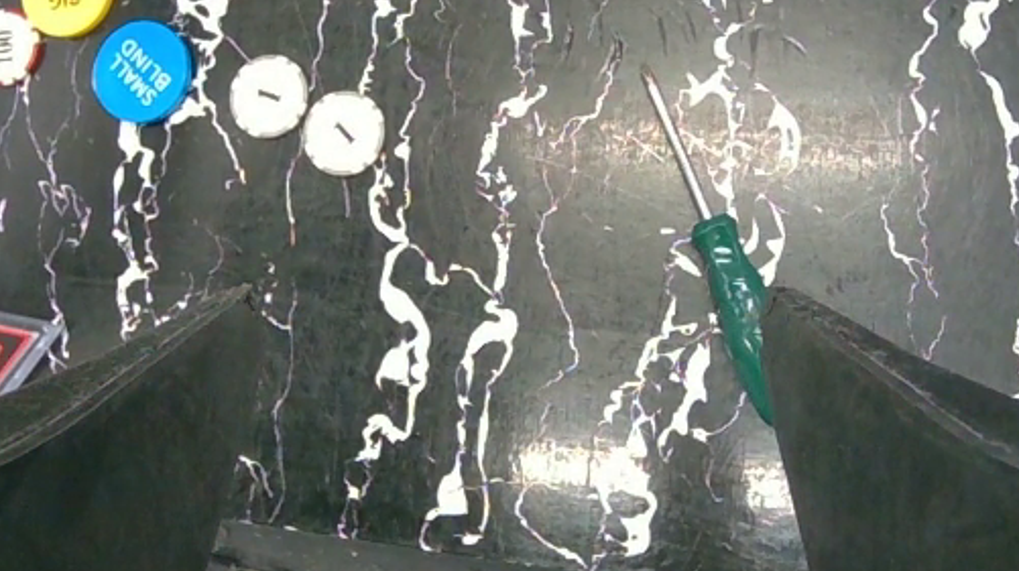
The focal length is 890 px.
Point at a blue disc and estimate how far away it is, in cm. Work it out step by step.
Location: (141, 72)
Edges: (118, 118), (165, 26)
Span in the image = sqrt((165 - 118)^2 + (118 - 26)^2) = 103 px
Physical span: about 5.0 cm
Depth = focal length * physical span / span in the image = 890 * 5.0 / 103 = 43.2 cm
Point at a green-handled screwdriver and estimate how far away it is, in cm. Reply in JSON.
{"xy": [735, 283], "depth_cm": 35.3}
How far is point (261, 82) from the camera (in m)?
0.419
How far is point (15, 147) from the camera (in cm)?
44.5
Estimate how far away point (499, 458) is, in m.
0.385
